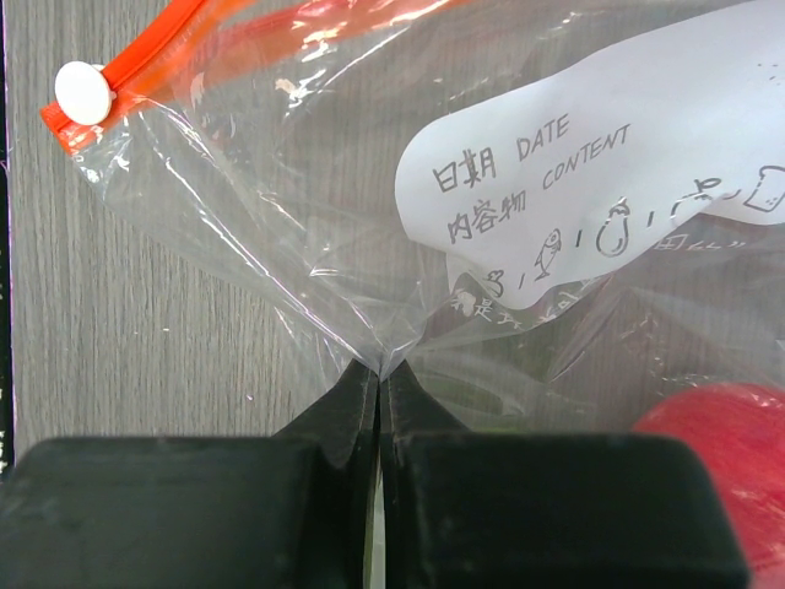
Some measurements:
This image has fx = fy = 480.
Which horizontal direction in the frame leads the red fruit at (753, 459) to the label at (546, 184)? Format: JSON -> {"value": "left"}
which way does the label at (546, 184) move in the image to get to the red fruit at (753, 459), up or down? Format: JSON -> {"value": "down"}
